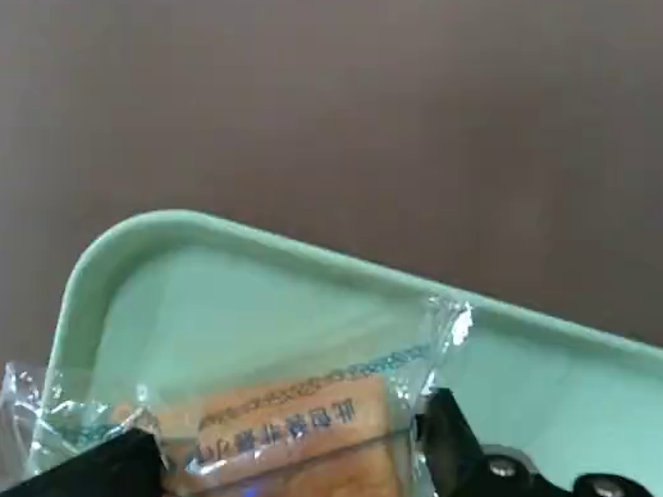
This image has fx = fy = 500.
> Tell me if the spot at pixel (207,492) is farther away than the spot at pixel (529,206). True or false?
false
